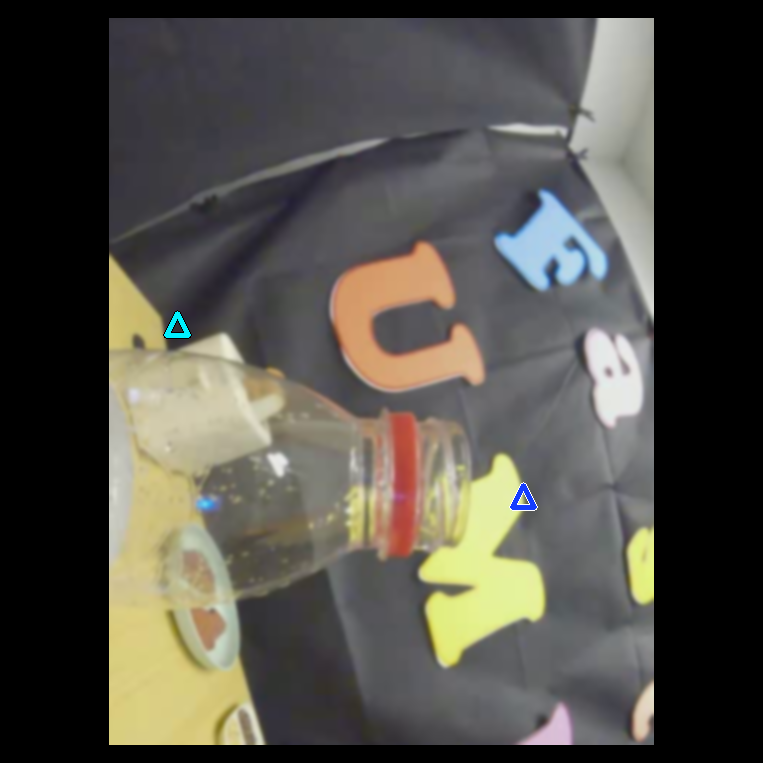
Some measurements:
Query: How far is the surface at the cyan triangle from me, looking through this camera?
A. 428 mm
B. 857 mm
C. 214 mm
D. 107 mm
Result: B
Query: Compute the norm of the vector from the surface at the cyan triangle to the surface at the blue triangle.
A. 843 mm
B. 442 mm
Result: A
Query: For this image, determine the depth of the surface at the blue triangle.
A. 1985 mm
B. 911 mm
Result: B
